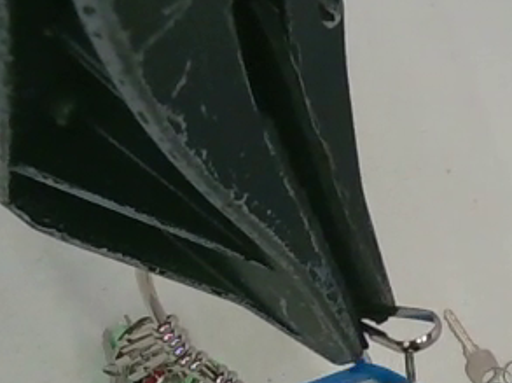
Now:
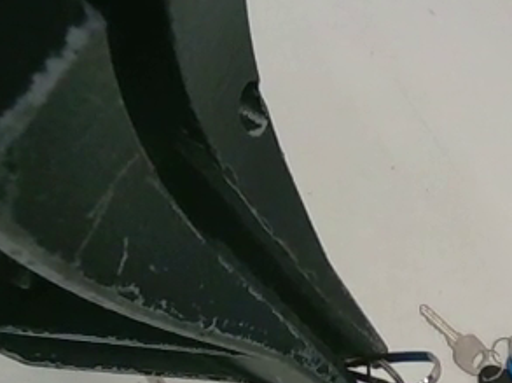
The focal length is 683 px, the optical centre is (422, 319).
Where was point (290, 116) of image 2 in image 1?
[363, 97]
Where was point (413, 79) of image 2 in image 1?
[485, 92]
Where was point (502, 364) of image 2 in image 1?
out of view
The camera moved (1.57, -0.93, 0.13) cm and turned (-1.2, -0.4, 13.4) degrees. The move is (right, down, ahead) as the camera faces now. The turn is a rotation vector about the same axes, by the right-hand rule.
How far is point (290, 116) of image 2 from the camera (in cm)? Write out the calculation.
Match in image 1: (363, 97)
Lens distortion: small
With the camera's turn undone = (363, 97) rotated by (1.2, 0.4, -13.4) degrees = (316, 101)
Disparity in x = 316 - 290 = 26 px
Pixels from centre = 316 - 422 = -106 px
Depth = (focal length * move right - pixels from centre * move ahead) / disparity = (683 * 1.57 - (-106) * 0.13) / 26 = (1072.31 - (-13.78)) / 26 = 1086.09 / 26 = 41.8 cm
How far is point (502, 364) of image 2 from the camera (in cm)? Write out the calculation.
Match in image 1: out of view, so can't triangulate
Estimated depth ~ 42.4 cm
